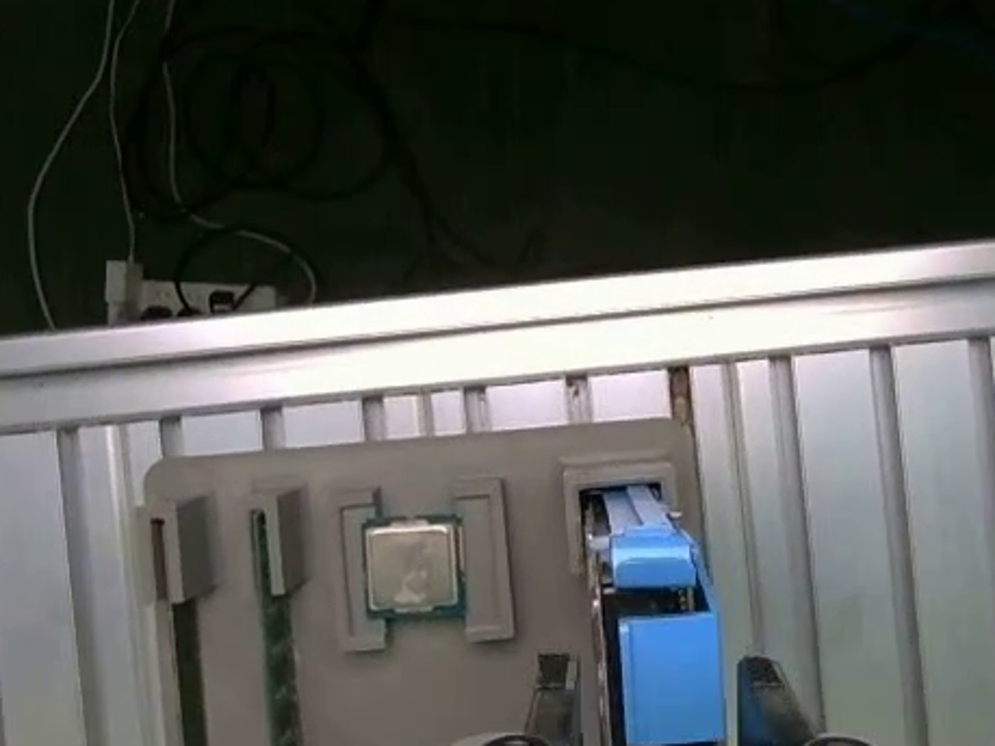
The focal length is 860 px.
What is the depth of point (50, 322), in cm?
116.7
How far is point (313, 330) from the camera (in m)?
0.33
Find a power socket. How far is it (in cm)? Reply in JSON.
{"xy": [135, 298], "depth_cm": 113.2}
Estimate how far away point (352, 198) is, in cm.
116.0
